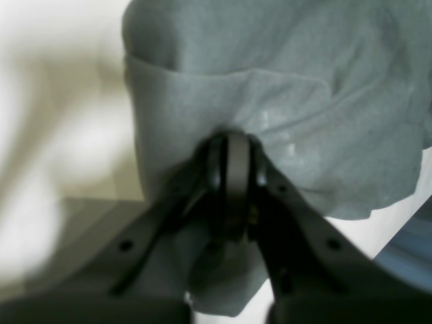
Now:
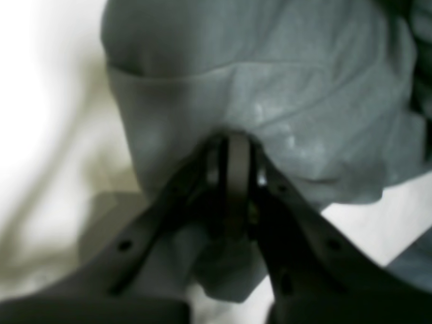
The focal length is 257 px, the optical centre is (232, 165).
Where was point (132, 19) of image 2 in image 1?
[161, 17]
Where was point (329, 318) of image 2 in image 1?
on the gripper
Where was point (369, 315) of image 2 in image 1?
on the gripper
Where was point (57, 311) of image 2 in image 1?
on the gripper
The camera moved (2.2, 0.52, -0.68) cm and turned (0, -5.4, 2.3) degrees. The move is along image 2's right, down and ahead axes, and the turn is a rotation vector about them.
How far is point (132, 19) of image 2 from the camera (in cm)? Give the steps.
In image 1: (161, 17)
Lens distortion: small
With the camera's turn undone = (161, 17) rotated by (0, 5.4, -2.3) degrees = (181, 23)
Shift in x = 181 - 132 = 49 px
Pixels from centre = 181 - 232 = -51 px
Depth = (focal length * move right - pixels from centre * move ahead) / shift = (257 * 2.2 - (-51) * (-0.68)) / 49 = (565.4 - 34.68) / 49 = 530.72 / 49 = 10.8 cm
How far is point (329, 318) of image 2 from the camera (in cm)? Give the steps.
In image 1: it moves with the camera, so can't triangulate
Depth by eye ≈ 4.1 cm
